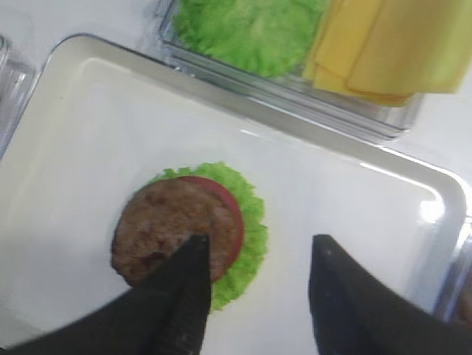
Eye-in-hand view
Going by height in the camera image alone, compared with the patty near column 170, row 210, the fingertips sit lower.
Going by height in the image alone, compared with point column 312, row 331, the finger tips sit higher.
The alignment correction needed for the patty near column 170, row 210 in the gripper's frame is 68mm left and 58mm down.
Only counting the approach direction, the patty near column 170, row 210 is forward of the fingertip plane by 176mm.
